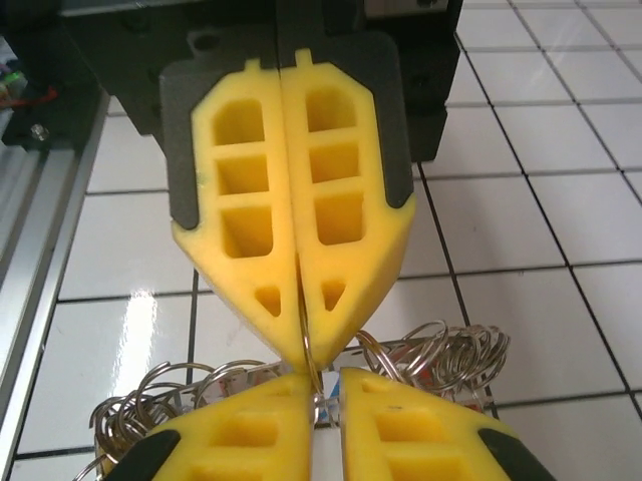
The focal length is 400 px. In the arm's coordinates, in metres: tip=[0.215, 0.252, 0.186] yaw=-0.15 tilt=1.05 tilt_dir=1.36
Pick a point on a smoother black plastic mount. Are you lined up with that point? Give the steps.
Smoother black plastic mount: at (514, 456)
Going straight down, the gripper lands at: (302, 461)
Offset right in the picture ~ 0.023 m
Offset up in the picture ~ -0.017 m
Picture right, in the arm's axes = (cos(yaw), sin(yaw)) = (cos(-0.15), sin(-0.15)) = (0.989, -0.149)
Picture up, in the arm's axes = (-sin(yaw), cos(yaw)) = (0.149, 0.989)
Move = offset right * picture right + offset up * picture up = 0.023 * (0.989, -0.149) + (-0.017) * (0.149, 0.989) = (0.020, -0.020) m
Goal = tip + move = (0.215, 0.252) + (0.020, -0.020) = (0.235, 0.232) m
Length of the move = sqrt(0.020**2 + (-0.020)**2) = 0.028 m
Lined up (within 0.02 m)? 0.028 >= 0.02, so no
